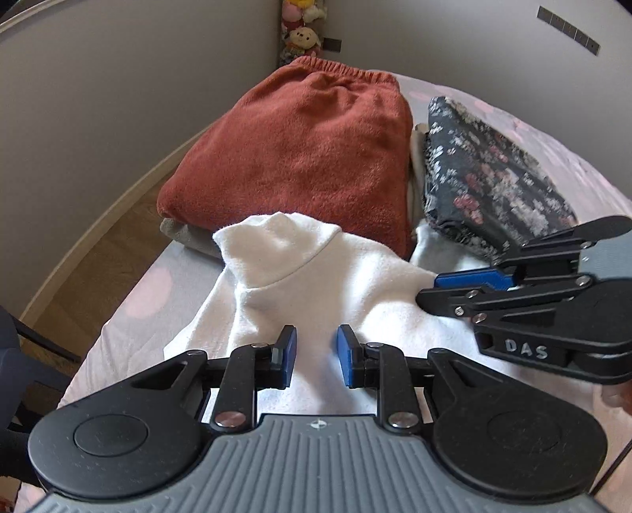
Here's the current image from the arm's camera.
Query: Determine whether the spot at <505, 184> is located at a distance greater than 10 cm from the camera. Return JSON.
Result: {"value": true}
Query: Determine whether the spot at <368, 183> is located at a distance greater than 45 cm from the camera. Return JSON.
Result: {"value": false}
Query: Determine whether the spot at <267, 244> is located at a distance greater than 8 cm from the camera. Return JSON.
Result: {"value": true}
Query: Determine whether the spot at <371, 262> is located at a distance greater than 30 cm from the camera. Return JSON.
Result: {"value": false}
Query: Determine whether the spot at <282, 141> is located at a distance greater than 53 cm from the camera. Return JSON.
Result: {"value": false}
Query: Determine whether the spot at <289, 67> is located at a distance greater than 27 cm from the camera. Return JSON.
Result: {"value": true}
